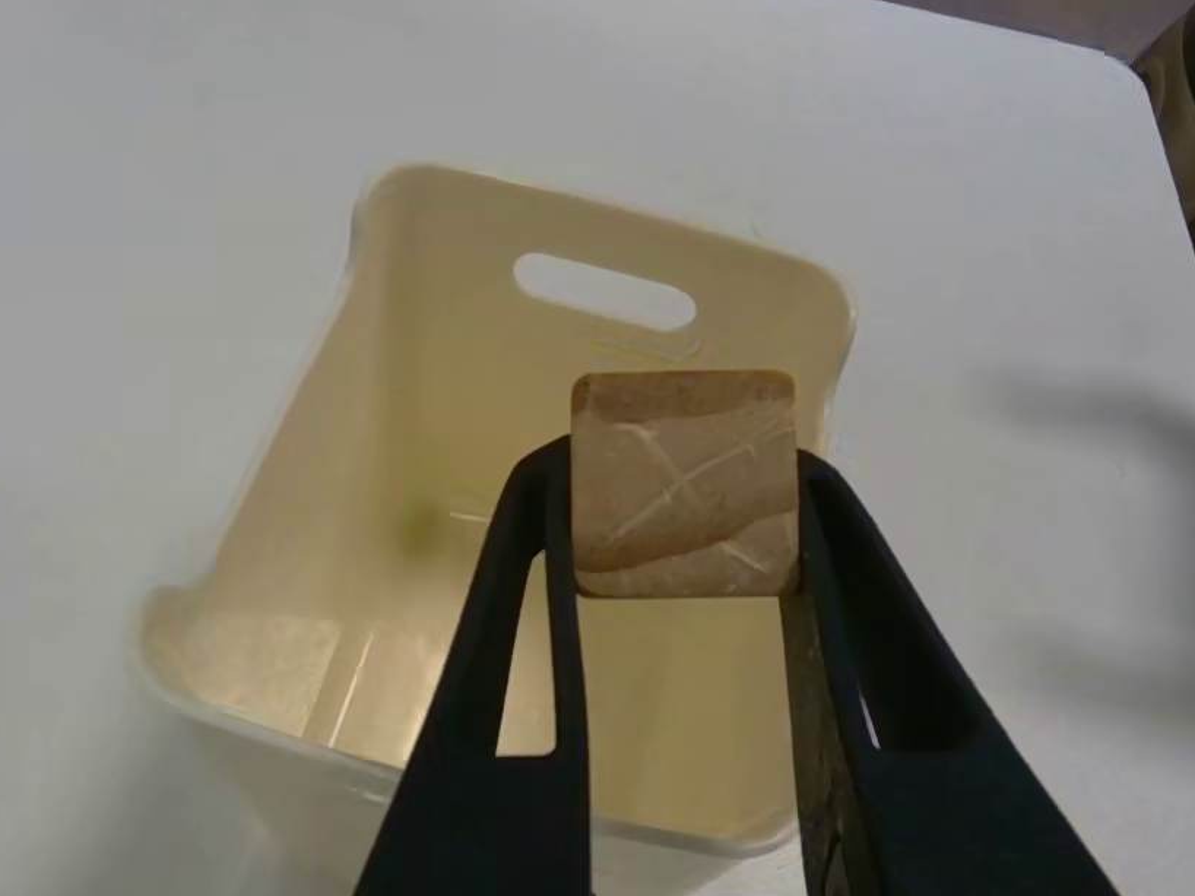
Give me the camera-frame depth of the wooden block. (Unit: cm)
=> approximately 10.9 cm
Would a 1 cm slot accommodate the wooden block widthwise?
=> no
